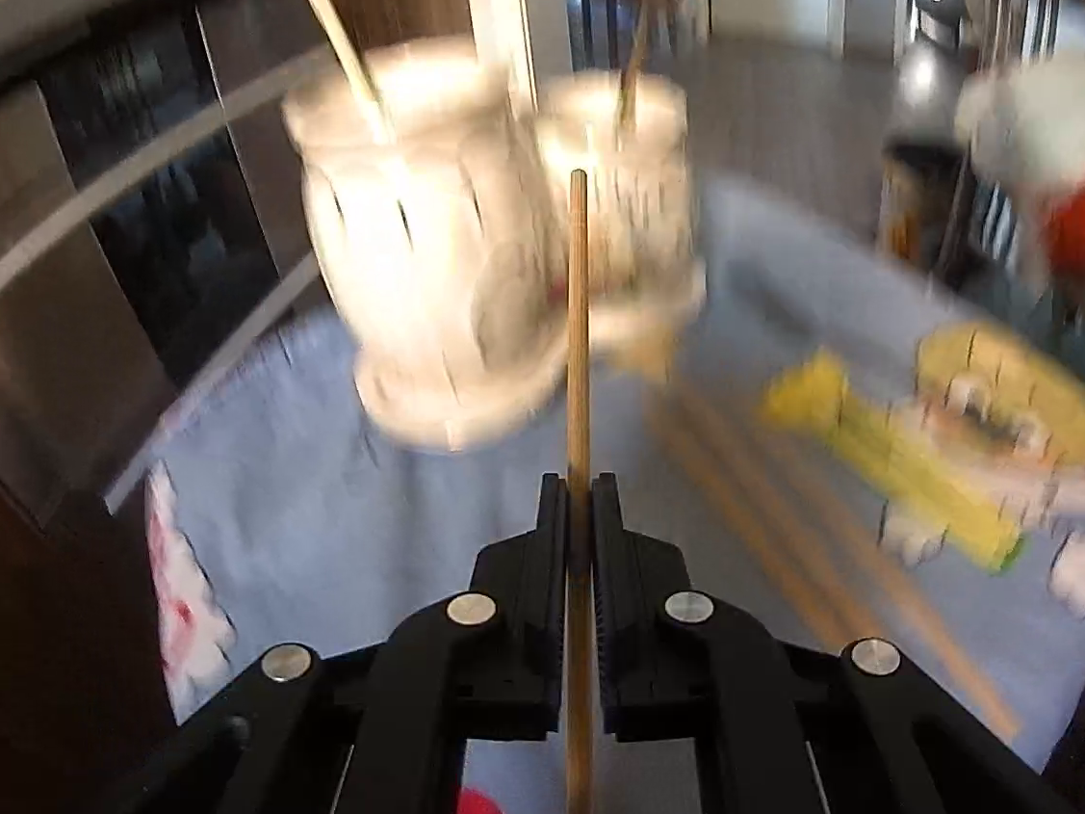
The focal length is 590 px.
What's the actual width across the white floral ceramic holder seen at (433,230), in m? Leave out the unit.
0.087
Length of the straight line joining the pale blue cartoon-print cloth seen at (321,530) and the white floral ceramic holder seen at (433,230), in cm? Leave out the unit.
13.0
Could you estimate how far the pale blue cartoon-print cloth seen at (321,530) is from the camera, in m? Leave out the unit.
0.218
